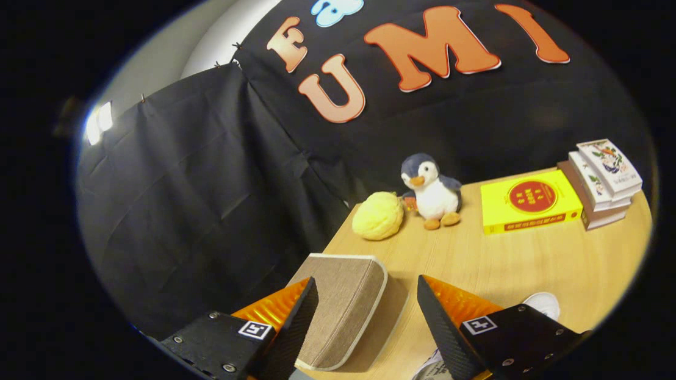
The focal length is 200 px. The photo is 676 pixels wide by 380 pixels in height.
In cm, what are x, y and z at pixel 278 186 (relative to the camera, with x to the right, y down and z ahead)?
(-32.9, -2.1, 107.2)

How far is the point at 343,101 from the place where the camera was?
76.1 cm

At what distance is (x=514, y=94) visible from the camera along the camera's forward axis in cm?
34.5

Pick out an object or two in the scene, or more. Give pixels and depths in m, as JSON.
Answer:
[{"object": "closed fabric storage box", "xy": [345, 310], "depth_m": 0.242}, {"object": "yellow plush ball", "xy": [377, 215], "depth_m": 0.566}, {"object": "yellow book", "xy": [530, 200], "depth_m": 0.314}, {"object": "penguin toy", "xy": [431, 191], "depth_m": 0.492}, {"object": "light wooden worktop", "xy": [505, 264], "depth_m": 0.278}]

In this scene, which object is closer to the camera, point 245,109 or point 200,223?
point 200,223

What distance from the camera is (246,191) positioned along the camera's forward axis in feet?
3.05

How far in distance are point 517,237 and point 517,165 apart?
1.142 feet

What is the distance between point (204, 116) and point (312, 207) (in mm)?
868

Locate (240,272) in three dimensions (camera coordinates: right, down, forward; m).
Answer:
(-0.488, 0.442, 0.810)

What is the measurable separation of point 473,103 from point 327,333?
0.74m

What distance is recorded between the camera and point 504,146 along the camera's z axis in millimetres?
473

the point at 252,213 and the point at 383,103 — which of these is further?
the point at 252,213

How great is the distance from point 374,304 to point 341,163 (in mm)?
845

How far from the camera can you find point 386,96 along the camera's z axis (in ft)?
2.08

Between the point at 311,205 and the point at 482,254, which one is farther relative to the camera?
the point at 311,205

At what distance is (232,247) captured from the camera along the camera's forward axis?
0.83m

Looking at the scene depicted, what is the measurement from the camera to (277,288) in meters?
0.91

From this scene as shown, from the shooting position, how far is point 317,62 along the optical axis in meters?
0.68
